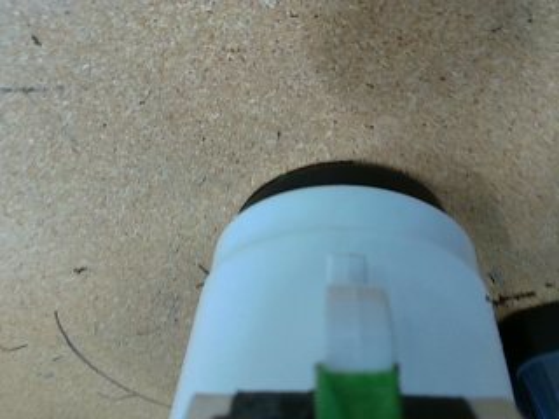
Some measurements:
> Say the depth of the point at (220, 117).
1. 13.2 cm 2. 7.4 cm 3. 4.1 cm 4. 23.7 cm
4
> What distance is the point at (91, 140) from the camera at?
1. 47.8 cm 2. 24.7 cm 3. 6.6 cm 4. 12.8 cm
2
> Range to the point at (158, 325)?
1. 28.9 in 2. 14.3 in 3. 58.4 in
2
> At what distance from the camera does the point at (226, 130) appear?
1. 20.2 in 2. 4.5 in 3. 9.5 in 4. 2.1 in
3
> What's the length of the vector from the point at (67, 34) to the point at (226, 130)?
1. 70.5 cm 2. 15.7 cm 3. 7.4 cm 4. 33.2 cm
3
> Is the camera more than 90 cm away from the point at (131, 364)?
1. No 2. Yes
1
